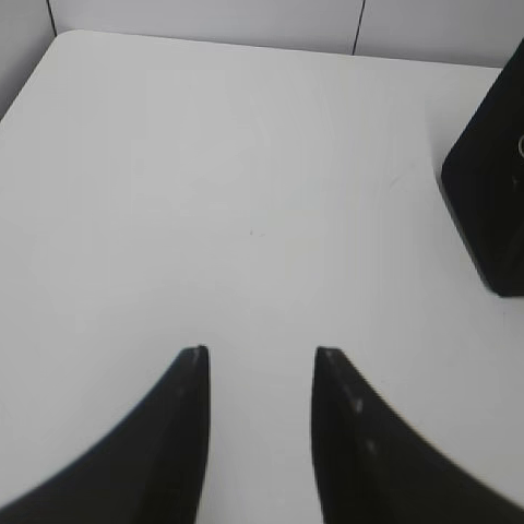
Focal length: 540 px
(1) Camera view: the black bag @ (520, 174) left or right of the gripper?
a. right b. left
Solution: a. right
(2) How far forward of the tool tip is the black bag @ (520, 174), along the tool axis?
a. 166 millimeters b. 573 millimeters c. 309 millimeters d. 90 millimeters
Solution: c. 309 millimeters
